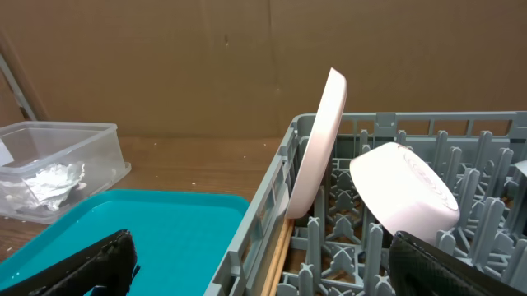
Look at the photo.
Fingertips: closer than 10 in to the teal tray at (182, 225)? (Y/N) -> N
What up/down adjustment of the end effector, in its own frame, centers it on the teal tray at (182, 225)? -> 7.8 in down
